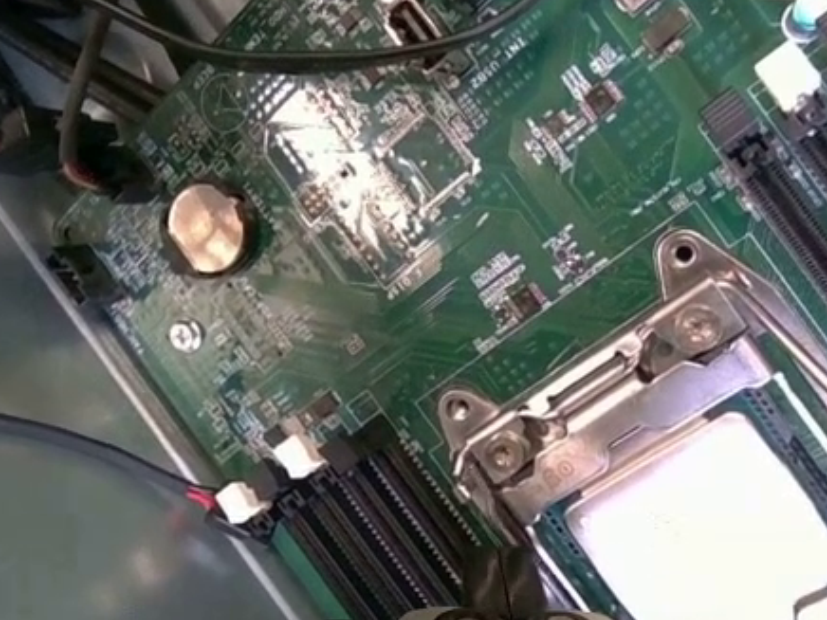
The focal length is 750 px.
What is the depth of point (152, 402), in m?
0.184
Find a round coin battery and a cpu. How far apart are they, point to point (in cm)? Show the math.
Round coin battery: at (207, 228), depth ≈ 16.6 cm
Cpu: at (708, 529), depth ≈ 14.4 cm
Offset across the image ≈ 12.1 cm
Depth offset = 16.6 − 14.4 = 2.2 cm
Total distance = √(offset across the image² + depth offset²) = √(12.1² + 2.2²) = 12.3 cm
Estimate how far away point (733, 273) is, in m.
0.138
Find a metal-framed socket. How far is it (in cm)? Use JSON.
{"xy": [592, 412], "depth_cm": 14.8}
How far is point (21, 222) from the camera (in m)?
0.182
